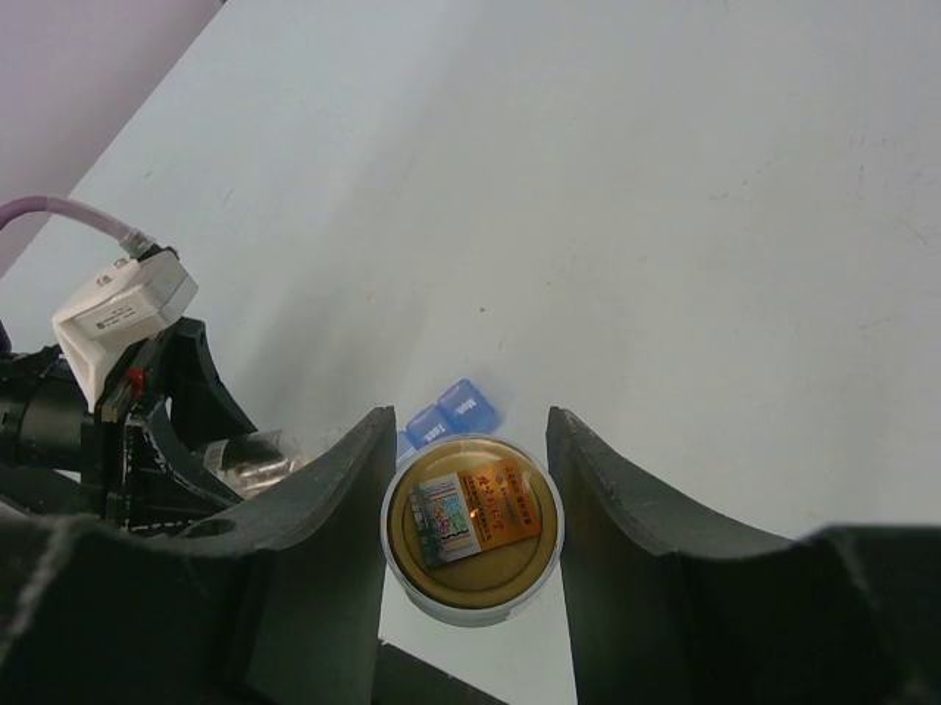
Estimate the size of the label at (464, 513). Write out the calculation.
Actual size ≈ 2.6 cm
Opposite edges: (418, 528), (530, 493)
Size in the image = √((530 − 418)² + (528 − 493)²) = 117 px
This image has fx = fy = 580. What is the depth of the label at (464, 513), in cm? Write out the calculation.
Distance = focal length × actual size ÷ size in the image = 580 × 2.6 ÷ 117 = 12.9 cm
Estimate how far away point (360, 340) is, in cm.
48.0
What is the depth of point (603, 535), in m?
0.086
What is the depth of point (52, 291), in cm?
61.9
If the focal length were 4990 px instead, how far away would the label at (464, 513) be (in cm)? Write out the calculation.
Distance = focal length × actual size ÷ size in the image = 4990 × 2.6 ÷ 117 = 110.9 cm
